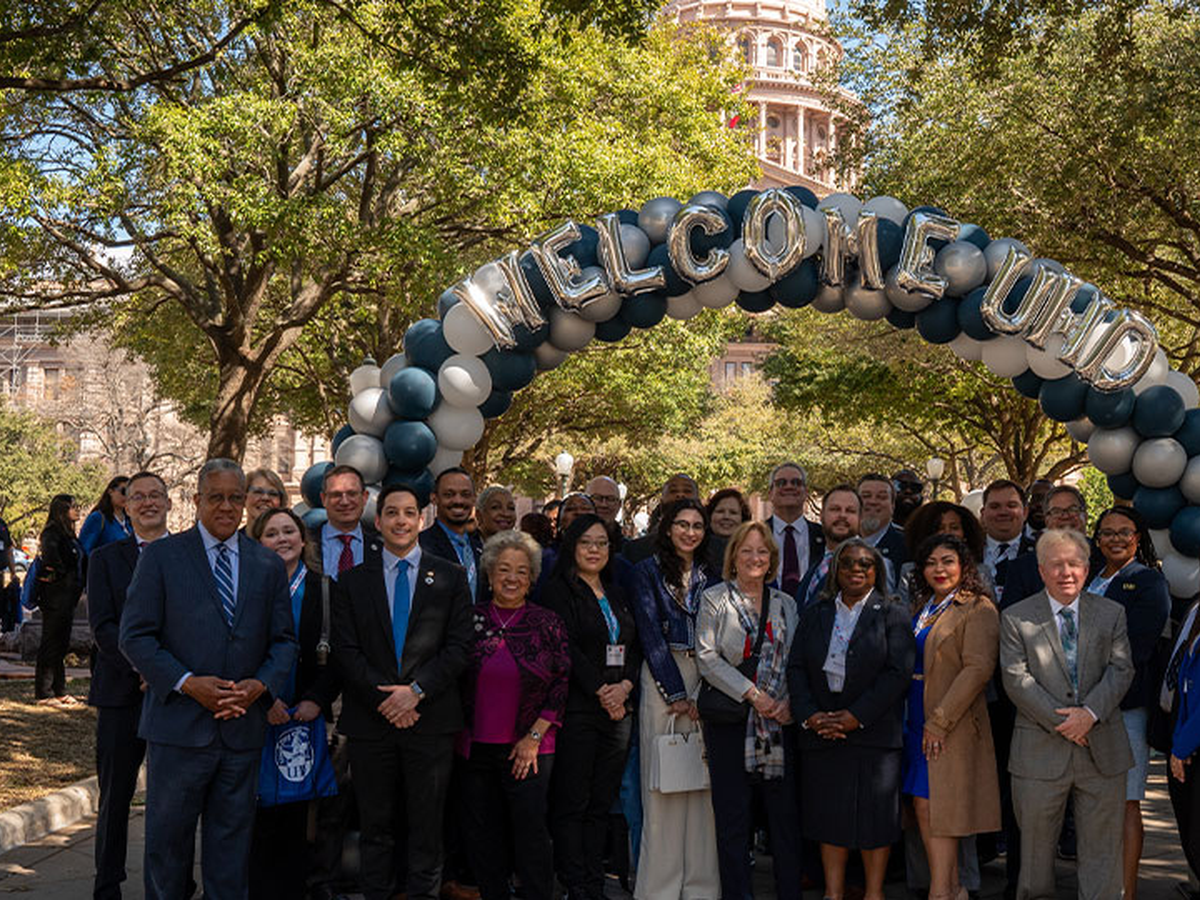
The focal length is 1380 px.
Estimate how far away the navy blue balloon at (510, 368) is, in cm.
869.5
